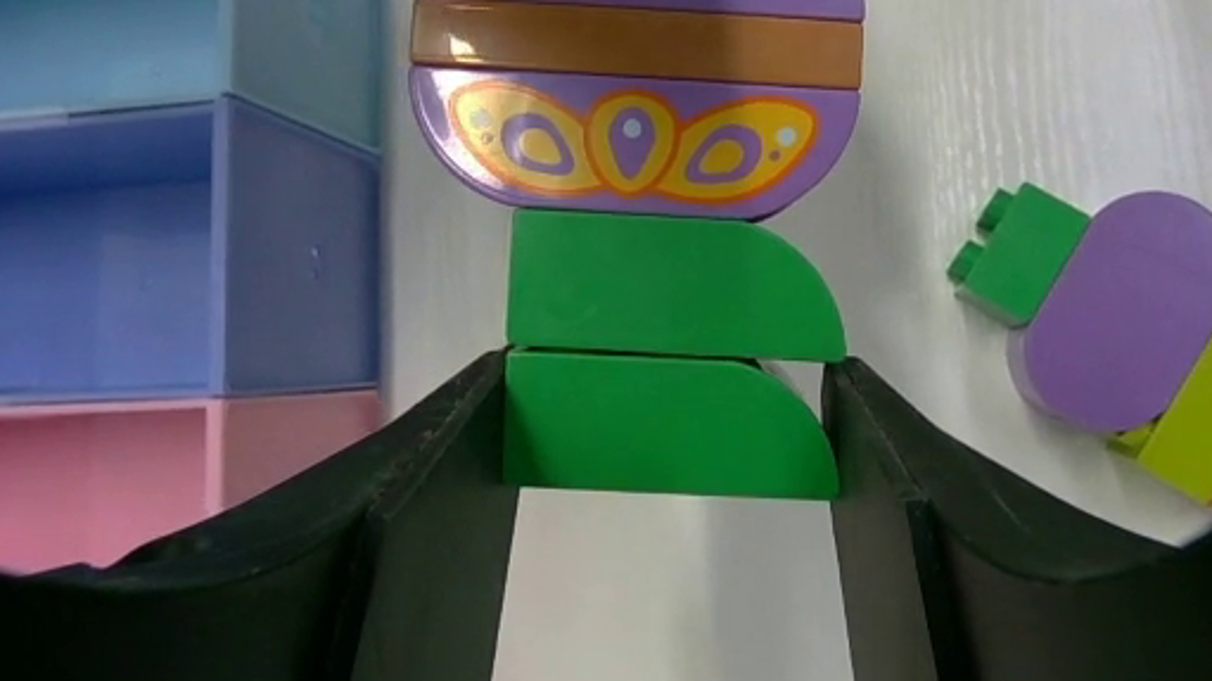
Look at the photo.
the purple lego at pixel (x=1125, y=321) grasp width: 37 mm
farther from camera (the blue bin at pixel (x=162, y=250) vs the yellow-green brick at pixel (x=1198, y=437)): the blue bin
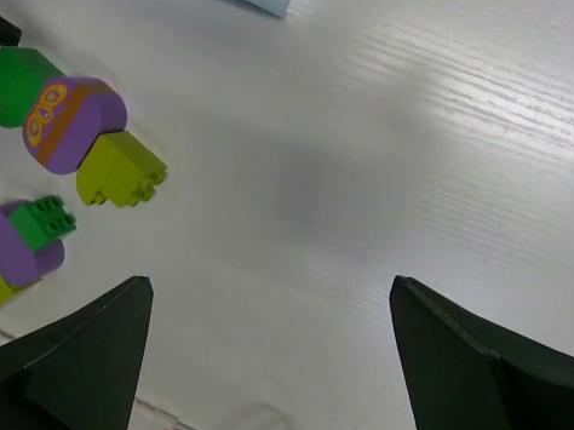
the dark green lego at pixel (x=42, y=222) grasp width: 35 mm
